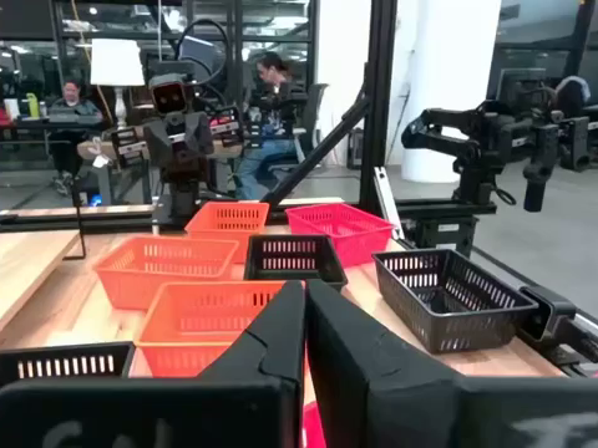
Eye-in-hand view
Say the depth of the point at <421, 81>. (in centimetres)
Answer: 390.3
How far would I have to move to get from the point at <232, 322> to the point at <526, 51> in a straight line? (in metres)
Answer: 4.982
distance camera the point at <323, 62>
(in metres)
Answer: 4.150
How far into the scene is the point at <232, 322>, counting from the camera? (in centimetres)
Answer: 42.9
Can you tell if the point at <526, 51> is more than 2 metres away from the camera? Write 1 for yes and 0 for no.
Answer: 1
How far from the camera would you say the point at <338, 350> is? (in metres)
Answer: 0.071
